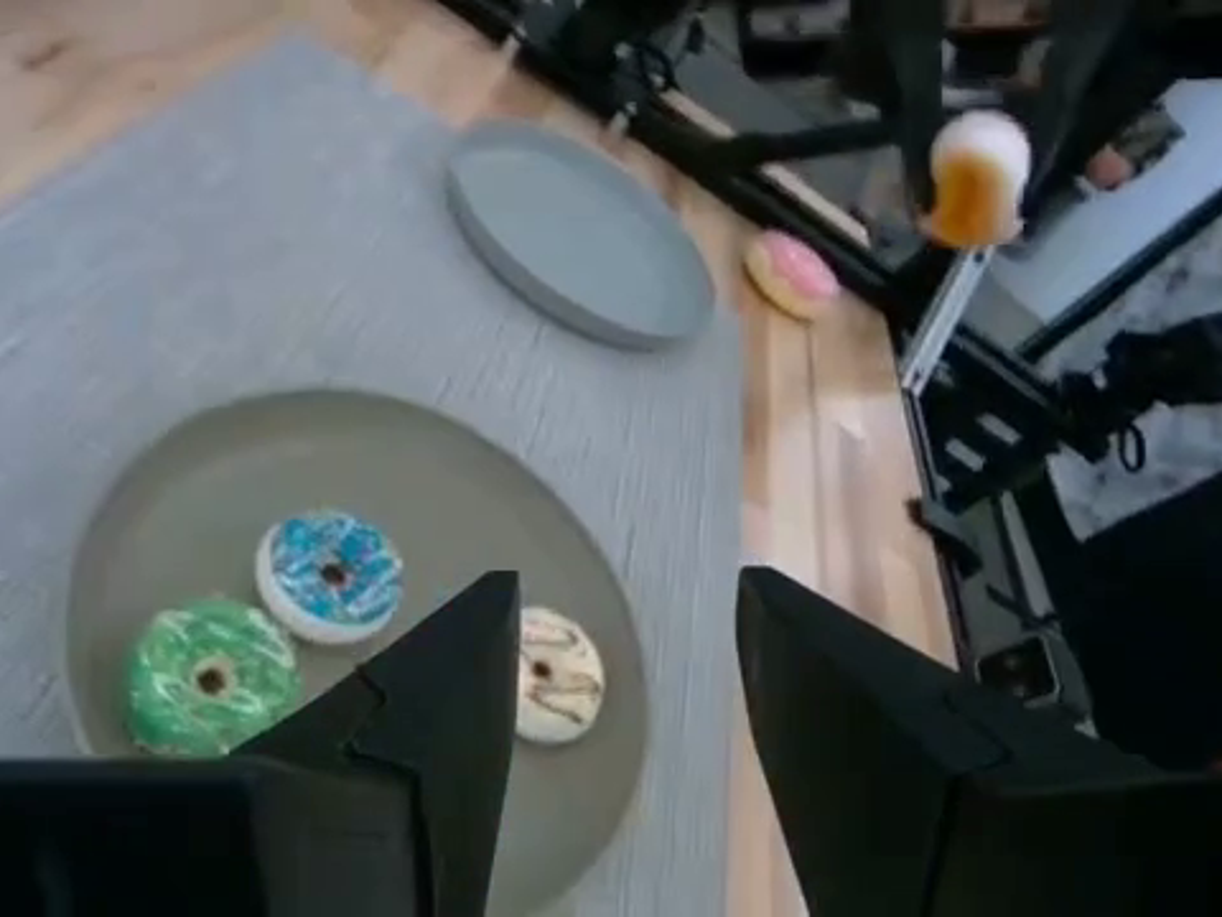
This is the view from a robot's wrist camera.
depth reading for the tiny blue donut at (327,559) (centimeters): 27.8
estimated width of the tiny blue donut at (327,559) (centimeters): 4.7
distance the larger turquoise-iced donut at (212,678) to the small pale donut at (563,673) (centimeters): 12.1
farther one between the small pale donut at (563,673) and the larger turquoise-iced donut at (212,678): small pale donut
